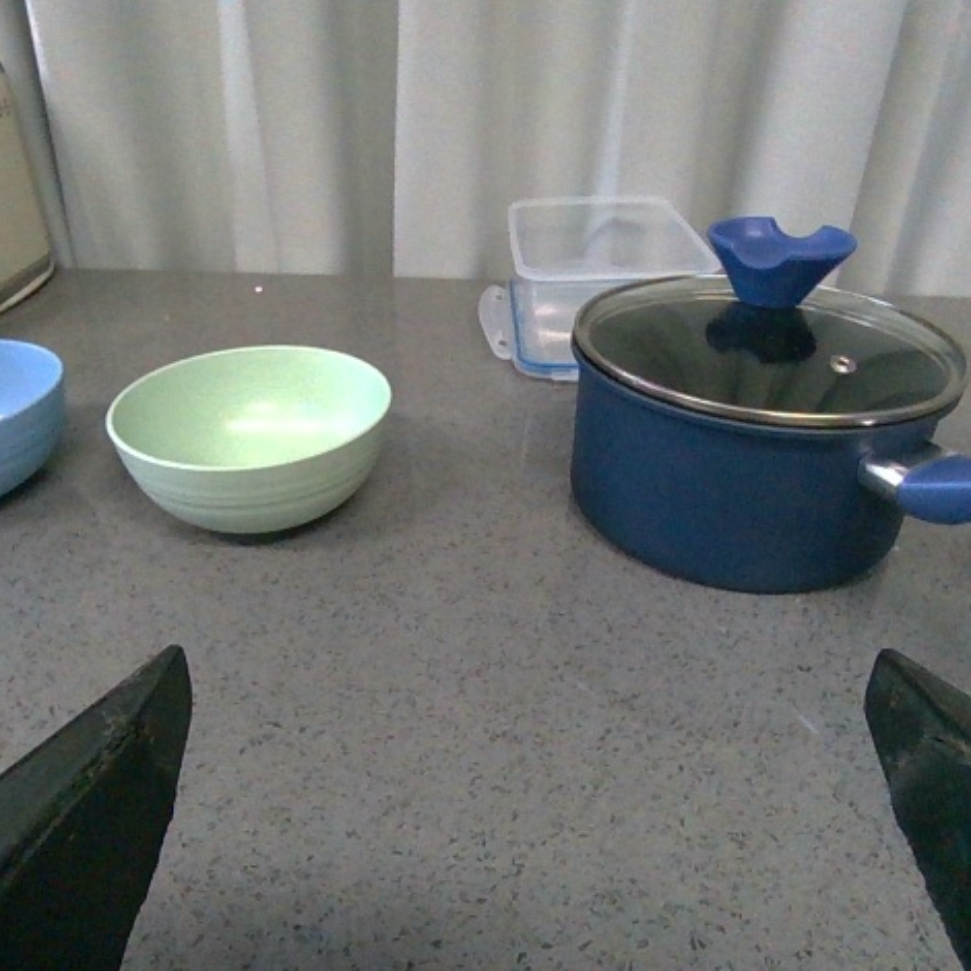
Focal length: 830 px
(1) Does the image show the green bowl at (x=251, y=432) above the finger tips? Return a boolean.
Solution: True.
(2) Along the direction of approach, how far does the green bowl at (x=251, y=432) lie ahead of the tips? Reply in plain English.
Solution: The green bowl at (x=251, y=432): 0.323m.
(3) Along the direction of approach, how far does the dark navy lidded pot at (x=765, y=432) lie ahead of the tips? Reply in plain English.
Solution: The dark navy lidded pot at (x=765, y=432): 0.199m.
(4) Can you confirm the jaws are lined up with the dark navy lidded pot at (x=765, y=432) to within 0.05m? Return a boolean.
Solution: false
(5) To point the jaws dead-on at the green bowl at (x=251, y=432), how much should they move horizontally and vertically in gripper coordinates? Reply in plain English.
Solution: The in-plane displacement from the gripper axis to the green bowl at (x=251, y=432) amounts to 0.114m left and 0.129m down.
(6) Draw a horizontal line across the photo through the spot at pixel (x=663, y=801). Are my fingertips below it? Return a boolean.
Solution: False.
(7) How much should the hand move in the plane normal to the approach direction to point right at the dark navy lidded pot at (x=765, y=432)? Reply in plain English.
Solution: It's 0.111m right and 0.066m down in the gripper's frame.
